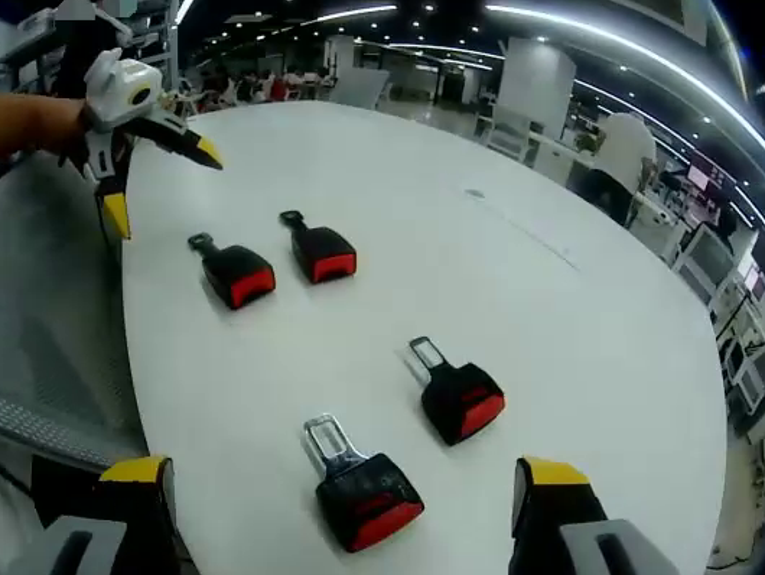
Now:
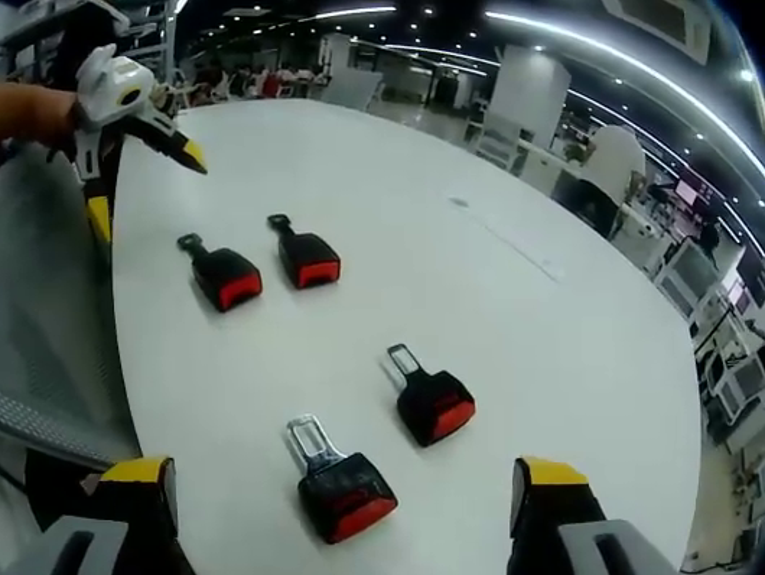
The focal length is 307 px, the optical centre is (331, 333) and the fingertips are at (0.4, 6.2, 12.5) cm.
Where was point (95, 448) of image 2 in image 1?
[100, 453]
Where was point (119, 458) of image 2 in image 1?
[120, 460]
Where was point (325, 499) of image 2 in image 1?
[346, 504]
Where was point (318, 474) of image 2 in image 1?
[337, 477]
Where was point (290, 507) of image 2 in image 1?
[308, 513]
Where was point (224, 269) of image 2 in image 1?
[236, 266]
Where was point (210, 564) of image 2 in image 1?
[222, 573]
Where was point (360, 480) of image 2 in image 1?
[383, 483]
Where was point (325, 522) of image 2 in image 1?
[345, 529]
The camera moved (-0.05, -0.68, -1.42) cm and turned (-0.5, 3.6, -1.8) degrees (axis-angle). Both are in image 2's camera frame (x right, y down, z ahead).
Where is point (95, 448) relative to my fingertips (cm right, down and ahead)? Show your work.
In image 1: (100, 453)
Lens distortion: too large to triangulate
Depth by eye ≈ 15.6 cm
Right of the camera ≈ -16.5 cm
Down from the camera ≈ 8.0 cm
Offset = (right, down, depth) − fingertips = (-16.5, 8.0, 15.6) − (0.4, 6.2, 12.5) = (-16.9, 1.8, 3.1) cm
Between the fingers? no
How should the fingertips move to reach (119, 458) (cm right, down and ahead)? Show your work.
In image 1: (120, 460)
Lens distortion: too large to triangulate
Depth by eye ≈ 17.1 cm
Right of the camera ≈ -15.6 cm
Down from the camera ≈ 9.2 cm
Offset = (right, down, depth) − fingertips = (-15.6, 9.2, 17.1) − (0.4, 6.2, 12.5) = (-16.0, 3.0, 4.6) cm
Between the fingers? no
